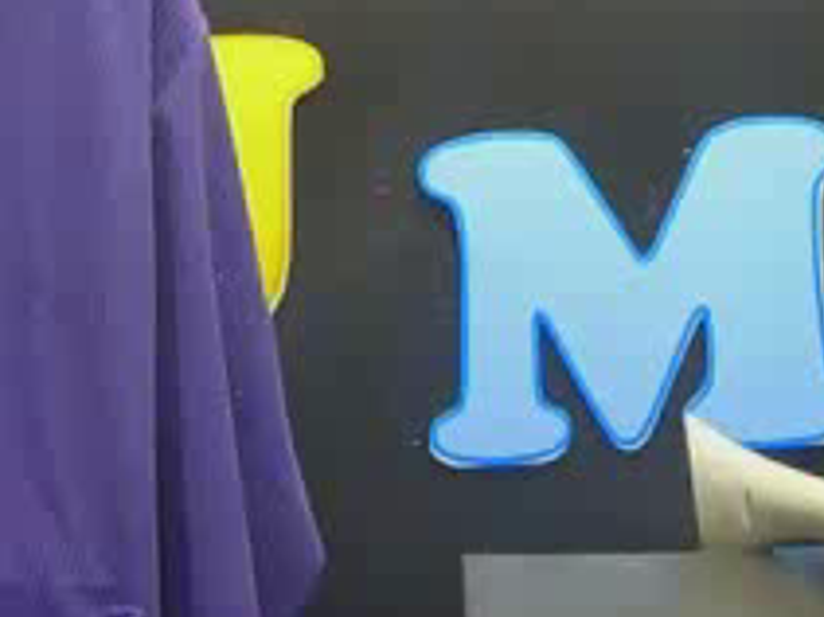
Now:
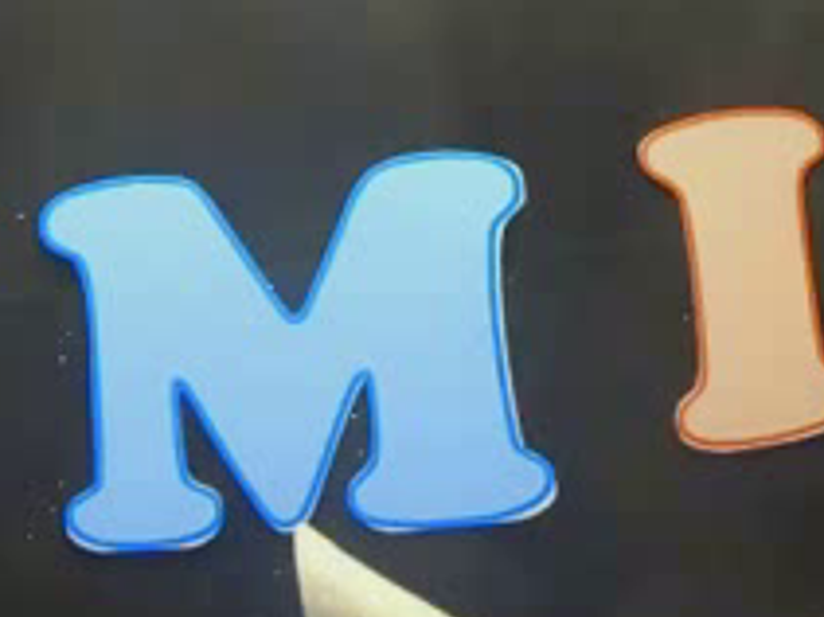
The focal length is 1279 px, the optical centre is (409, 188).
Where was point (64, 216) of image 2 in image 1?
[440, 166]
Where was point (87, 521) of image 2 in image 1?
[450, 438]
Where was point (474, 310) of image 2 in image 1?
[799, 257]
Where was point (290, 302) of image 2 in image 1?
[641, 245]
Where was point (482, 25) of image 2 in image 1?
[799, 9]
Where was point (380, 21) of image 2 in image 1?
[712, 3]
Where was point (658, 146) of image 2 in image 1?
out of view
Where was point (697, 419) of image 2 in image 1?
out of view
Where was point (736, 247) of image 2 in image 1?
out of view
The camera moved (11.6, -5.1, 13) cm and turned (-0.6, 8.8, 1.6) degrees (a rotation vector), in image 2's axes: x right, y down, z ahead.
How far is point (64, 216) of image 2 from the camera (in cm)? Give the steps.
Same point in image 1: (440, 166)
Lens distortion: too large to triangulate
Depth by eye ~ 88.9 cm
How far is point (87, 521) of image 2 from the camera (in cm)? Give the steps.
Same point in image 1: (450, 438)
Lens distortion: too large to triangulate
Depth by eye ~ 85.1 cm
